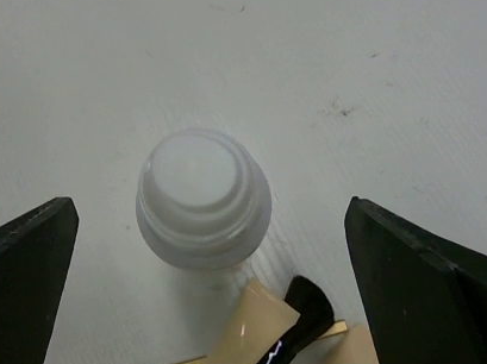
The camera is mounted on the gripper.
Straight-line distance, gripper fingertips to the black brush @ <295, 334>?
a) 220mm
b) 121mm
b
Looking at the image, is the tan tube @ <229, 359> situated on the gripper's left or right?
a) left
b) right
b
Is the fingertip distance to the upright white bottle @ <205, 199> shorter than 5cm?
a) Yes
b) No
a
